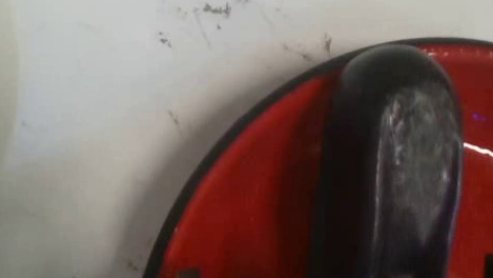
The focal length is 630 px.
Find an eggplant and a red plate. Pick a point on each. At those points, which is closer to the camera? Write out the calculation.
Eggplant: pixel (391, 203), depth ≈ 20.1 cm
Red plate: pixel (233, 225), depth ≈ 23.2 cm
Comparison: 20.1 < 23.2
Closer to the camera: eggplant
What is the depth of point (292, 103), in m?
0.226
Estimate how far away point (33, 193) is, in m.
0.235
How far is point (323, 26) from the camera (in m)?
0.273
